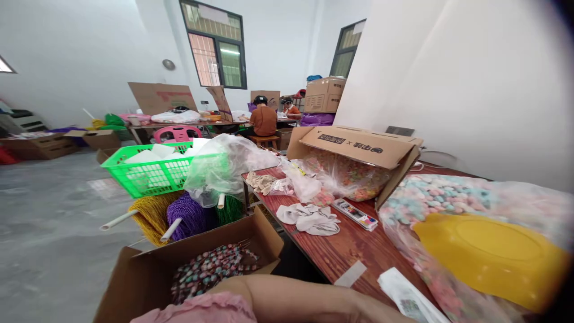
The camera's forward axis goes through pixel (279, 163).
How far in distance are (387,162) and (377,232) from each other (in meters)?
0.303

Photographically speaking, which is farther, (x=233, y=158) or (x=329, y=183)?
(x=233, y=158)

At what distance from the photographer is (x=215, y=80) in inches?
134.70

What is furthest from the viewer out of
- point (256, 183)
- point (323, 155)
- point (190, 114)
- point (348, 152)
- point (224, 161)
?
point (190, 114)

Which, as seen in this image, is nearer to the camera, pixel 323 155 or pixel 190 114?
pixel 323 155

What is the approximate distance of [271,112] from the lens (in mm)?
1905

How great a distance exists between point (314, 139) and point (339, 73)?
14.540 ft

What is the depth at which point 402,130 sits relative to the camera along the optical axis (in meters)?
1.092

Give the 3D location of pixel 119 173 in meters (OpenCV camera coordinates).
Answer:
(-0.805, 0.067, 0.709)

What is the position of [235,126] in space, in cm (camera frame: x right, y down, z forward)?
(-92.7, -104.5, 305.0)

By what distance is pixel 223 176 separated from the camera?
0.936 meters

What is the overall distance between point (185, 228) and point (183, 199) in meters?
0.208

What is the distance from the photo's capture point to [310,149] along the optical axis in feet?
2.680

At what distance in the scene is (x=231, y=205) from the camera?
3.030 feet

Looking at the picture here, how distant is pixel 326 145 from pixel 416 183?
15.24 inches

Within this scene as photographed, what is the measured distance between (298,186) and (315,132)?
0.364 m

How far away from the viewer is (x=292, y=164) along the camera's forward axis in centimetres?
57.3

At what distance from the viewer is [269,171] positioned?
0.780 metres

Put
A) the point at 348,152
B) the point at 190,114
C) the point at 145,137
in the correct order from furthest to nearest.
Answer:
the point at 145,137, the point at 190,114, the point at 348,152

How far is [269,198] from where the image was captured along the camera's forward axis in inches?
22.93

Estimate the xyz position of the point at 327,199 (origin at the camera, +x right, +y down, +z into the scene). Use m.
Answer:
(0.188, 0.184, 0.544)

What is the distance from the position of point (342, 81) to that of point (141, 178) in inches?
70.25
